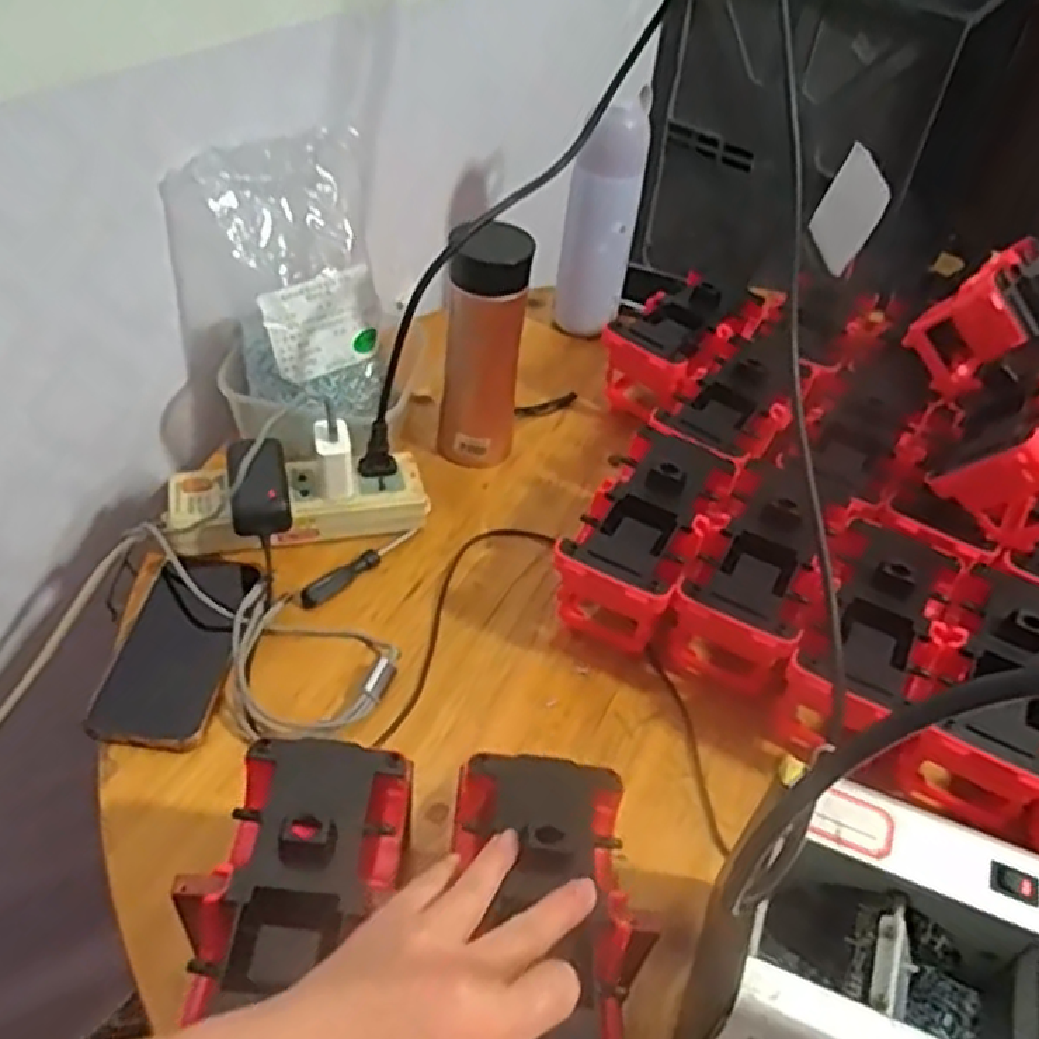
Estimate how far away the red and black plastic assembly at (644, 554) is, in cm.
66.5
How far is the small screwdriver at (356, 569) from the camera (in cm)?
68.5
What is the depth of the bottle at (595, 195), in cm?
88.0
